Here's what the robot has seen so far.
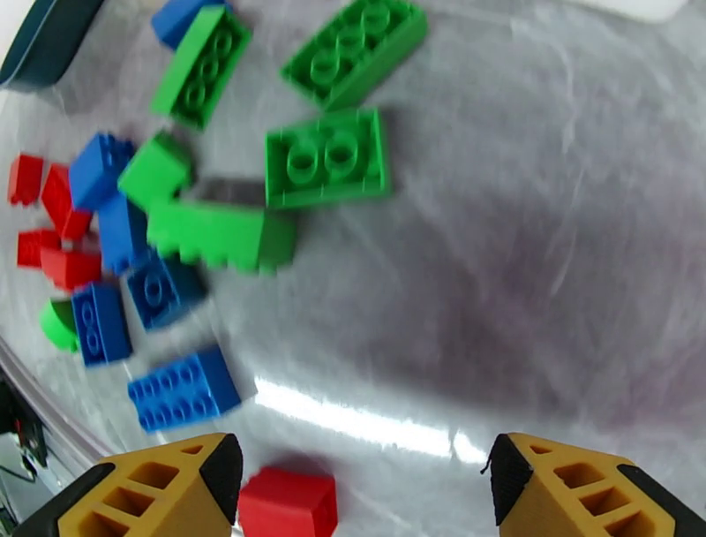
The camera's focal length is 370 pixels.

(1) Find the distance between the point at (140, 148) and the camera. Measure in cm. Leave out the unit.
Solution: 19.2
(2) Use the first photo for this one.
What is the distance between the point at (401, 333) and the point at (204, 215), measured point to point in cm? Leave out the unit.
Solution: 9.4
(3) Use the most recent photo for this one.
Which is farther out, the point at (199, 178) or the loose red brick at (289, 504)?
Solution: point at (199, 178)
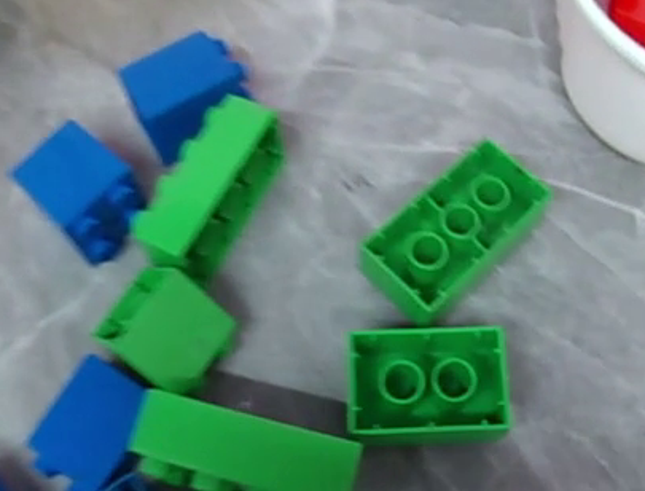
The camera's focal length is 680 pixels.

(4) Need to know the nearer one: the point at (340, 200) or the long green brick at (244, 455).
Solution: long green brick at (244, 455)
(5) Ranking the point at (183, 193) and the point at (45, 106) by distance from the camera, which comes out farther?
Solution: point at (45, 106)
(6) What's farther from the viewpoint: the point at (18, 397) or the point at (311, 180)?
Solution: point at (311, 180)
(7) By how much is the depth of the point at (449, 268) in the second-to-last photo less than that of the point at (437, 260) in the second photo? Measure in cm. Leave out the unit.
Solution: 7.2
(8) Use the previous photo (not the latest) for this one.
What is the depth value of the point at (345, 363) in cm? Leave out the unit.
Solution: 15.7
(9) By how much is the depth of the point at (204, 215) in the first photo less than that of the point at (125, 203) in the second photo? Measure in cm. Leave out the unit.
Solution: 8.7
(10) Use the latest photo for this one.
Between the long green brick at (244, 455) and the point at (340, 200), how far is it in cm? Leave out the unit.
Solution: 10.7
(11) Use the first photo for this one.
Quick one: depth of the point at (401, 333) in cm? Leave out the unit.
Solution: 15.1
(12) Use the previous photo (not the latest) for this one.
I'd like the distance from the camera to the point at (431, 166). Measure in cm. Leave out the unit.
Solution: 14.8
